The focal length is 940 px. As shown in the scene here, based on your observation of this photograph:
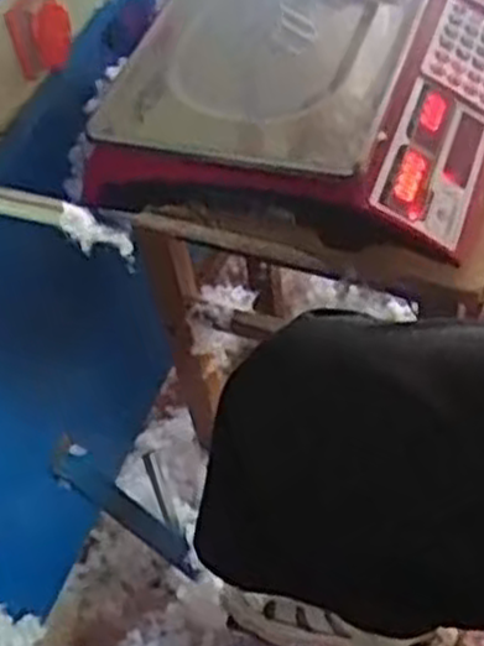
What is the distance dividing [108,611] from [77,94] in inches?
22.63

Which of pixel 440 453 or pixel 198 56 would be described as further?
pixel 198 56

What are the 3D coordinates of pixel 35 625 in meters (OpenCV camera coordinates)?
(-0.192, 0.281, 0.862)

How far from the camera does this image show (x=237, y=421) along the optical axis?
677 millimetres

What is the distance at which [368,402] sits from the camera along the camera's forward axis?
23.43 inches

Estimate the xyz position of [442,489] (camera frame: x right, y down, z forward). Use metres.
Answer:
(0.129, 0.107, 0.591)

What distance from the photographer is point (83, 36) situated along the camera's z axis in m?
0.819

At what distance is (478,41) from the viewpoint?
33.55 inches

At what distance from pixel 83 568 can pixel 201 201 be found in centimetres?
50.0

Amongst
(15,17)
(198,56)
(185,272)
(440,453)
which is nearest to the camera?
(440,453)

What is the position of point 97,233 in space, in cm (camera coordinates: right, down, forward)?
(-6.4, -3.9, 41.9)

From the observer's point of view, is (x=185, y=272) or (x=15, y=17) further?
(x=185, y=272)

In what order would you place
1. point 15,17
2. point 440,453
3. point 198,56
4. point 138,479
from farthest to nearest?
point 138,479, point 198,56, point 15,17, point 440,453

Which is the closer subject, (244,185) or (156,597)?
(244,185)

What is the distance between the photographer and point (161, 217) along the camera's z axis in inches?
33.01

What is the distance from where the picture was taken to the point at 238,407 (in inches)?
26.33

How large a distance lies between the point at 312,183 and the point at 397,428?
0.737 ft

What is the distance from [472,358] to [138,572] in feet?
2.069

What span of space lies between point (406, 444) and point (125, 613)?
23.11 inches

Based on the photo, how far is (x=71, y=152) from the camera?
2.626 feet

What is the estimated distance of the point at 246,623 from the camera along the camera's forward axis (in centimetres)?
95.5

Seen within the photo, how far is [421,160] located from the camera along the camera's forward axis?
2.477 feet

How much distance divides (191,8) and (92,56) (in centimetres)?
10.5
